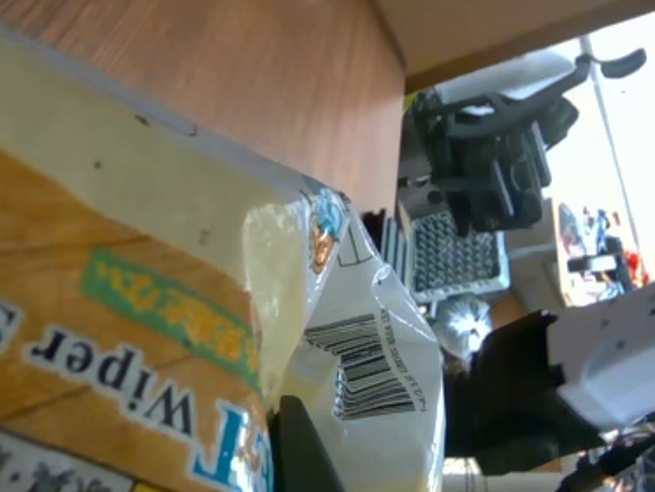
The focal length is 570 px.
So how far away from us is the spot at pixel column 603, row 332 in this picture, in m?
It's roughly 0.357 m from the lens.
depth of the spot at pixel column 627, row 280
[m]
Maybe 2.269 m.
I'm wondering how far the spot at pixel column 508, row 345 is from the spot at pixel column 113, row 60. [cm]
Just about 31.4 cm.
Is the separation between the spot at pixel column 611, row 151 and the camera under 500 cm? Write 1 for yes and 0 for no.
1
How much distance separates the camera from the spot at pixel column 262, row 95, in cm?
Estimated at 42.3 cm.
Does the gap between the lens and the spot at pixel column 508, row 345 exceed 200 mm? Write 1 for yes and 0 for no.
1
